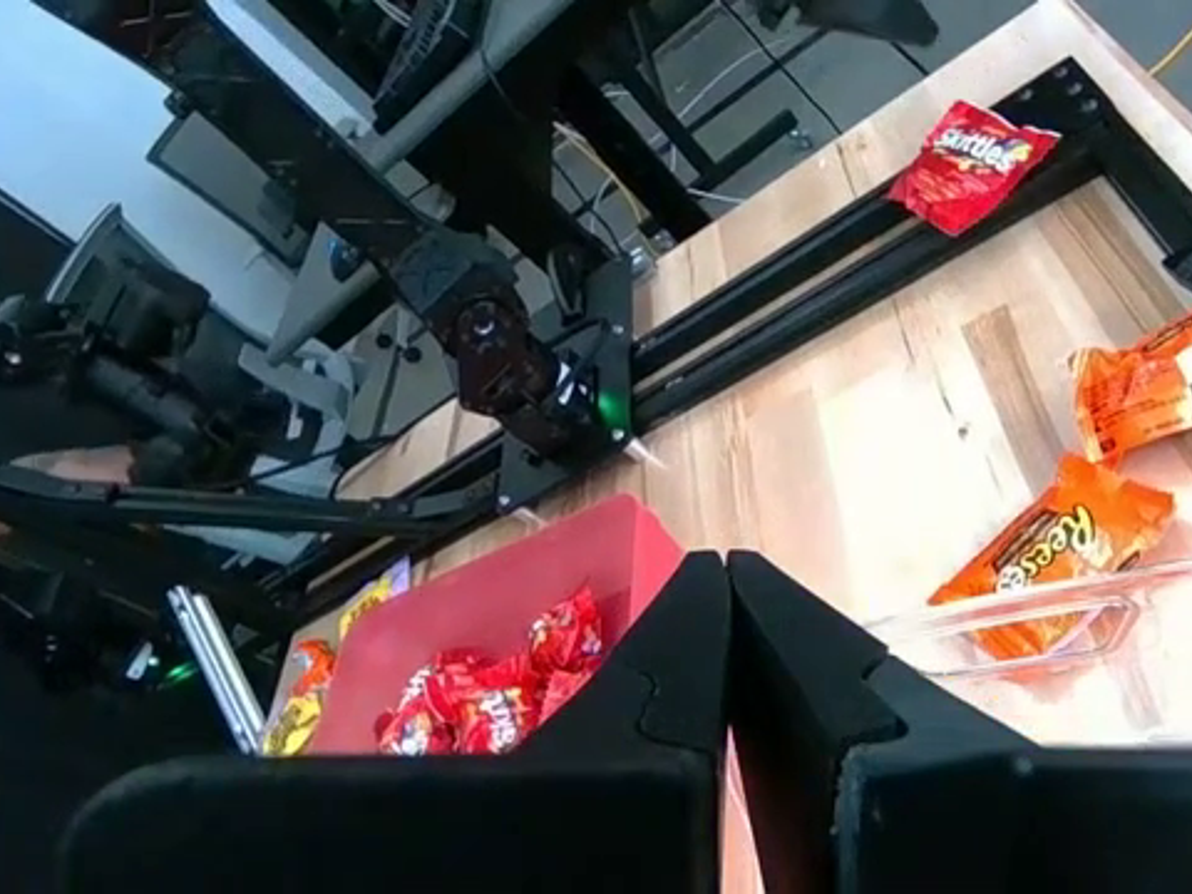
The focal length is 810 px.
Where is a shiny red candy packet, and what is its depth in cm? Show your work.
Position in the image: (979, 152)
Endpoints: (925, 217), (1005, 123)
Span in pixels = √((1005 - 925)² + (217 - 123)²) = 123 px
Physical span ≈ 6.8 cm
Depth = focal length · physical span / span in pixels = 810 · 6.8 / 123 = 44.8 cm
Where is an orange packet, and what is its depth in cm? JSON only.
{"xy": [1151, 386], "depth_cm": 30.9}
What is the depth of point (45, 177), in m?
2.329
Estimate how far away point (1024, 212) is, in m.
0.433
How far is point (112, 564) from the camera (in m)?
0.642
